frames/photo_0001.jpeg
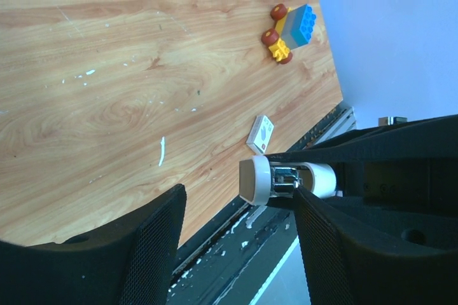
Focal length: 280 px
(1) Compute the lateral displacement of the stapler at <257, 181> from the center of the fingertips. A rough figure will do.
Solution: right: 1 cm
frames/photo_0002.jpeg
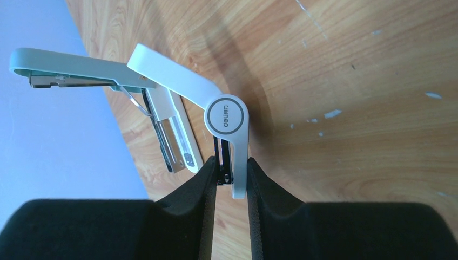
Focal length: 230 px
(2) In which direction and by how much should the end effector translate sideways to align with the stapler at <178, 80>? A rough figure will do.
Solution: left: 3 cm
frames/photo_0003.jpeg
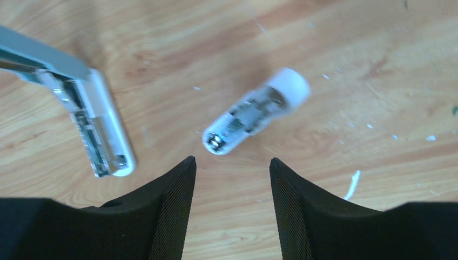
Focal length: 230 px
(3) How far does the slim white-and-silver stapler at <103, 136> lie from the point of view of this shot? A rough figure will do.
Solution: 21 cm
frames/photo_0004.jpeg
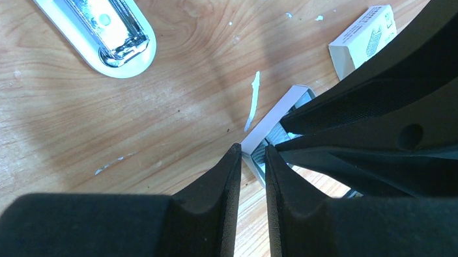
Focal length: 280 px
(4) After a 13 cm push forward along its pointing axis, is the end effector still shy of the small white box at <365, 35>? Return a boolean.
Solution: false
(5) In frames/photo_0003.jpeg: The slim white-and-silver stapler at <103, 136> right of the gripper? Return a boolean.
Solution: false
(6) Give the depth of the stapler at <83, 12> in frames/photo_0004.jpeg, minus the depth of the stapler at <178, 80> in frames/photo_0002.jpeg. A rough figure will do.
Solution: -4 cm
